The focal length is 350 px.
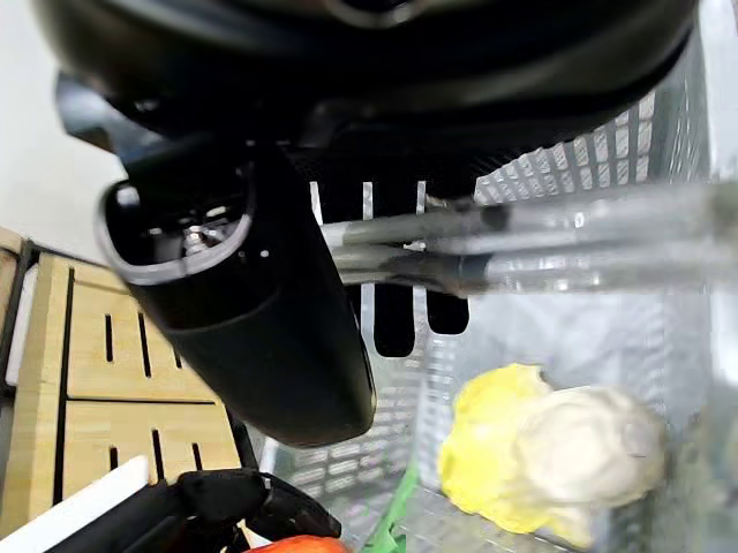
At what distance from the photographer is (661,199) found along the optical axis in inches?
2.99

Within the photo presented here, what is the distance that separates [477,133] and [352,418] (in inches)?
2.67

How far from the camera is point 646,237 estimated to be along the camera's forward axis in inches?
3.10

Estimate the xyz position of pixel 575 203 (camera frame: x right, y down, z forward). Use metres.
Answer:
(0.048, -0.019, 0.080)

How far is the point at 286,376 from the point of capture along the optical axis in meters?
0.07

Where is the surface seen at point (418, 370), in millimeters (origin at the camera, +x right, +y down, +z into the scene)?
(54, 91, 376)

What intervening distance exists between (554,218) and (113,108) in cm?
8.7

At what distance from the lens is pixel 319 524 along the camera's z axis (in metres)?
0.20

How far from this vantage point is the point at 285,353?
63 millimetres

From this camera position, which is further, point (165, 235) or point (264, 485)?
point (264, 485)

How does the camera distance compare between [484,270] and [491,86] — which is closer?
[491,86]

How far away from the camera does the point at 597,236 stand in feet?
0.26

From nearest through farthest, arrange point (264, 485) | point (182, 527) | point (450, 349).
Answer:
point (182, 527)
point (264, 485)
point (450, 349)

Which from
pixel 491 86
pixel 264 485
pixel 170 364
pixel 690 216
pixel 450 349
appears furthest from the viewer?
pixel 170 364

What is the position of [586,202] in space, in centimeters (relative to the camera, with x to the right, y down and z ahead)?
(5.0, -1.9, 8.0)

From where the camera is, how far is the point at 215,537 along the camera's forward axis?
174 millimetres

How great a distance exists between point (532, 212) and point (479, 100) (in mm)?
41

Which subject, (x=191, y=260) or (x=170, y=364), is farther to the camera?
(x=170, y=364)

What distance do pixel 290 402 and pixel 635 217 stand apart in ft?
0.28

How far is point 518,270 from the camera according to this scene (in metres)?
0.09

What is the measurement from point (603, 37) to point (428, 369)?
0.36m

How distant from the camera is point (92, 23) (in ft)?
0.13
